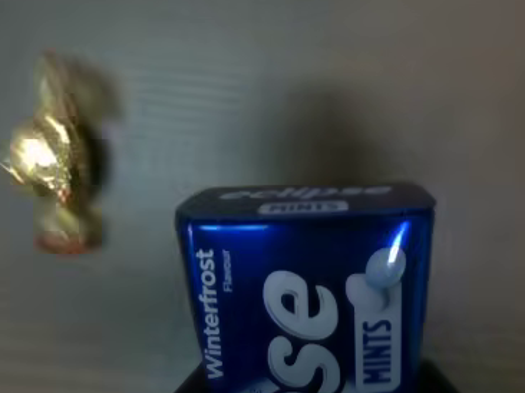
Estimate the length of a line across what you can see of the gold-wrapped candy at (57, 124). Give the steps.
Actual size ≈ 5.5 cm
Edges: (46, 249), (64, 57)
Size in the image = sqrt((64 - 46)^2 + (249 - 57)^2) = 193 px
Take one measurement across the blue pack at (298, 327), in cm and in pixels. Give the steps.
Actual size ≈ 3.1 cm
Edges: (197, 327), (421, 327)
Size in the image = 421 - 197 = 224 px
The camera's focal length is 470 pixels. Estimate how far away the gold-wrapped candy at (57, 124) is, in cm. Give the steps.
Depth = focal length * actual size / size in the image = 470 * 5.5 / 193 = 13.4 cm
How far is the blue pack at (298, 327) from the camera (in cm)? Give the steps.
Depth = focal length * actual size / size in the image = 470 * 3.1 / 224 = 6.5 cm
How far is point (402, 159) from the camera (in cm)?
14.1
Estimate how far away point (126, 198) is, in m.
0.14
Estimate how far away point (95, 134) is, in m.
0.13
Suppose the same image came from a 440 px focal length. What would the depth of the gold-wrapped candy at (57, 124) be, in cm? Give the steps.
Depth = focal length * actual size / size in the image = 440 * 5.5 / 193 = 12.5 cm
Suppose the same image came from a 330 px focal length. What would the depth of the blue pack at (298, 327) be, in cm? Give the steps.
Depth = focal length * actual size / size in the image = 330 * 3.1 / 224 = 4.6 cm
